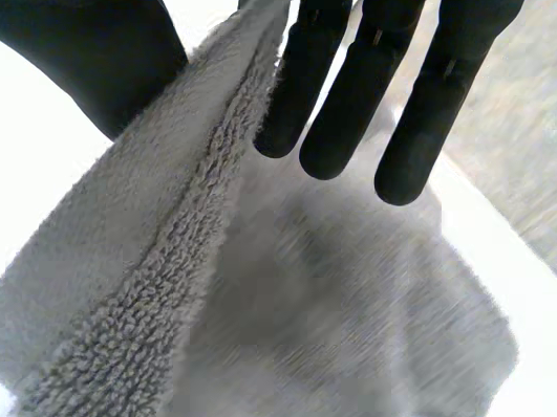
<question>I want to know how far pixel (490, 115) is from the camera.</question>
<answer>About 68.1 centimeters</answer>
<question>What is the distance between the camera and pixel (376, 59)?</question>
<answer>About 13.4 centimeters</answer>
<question>Estimate the camera's range to pixel (520, 271).</question>
<answer>About 52.3 centimeters</answer>
<question>how much behind pixel (550, 326) is pixel (523, 192)</question>
<answer>About 19.2 centimeters</answer>
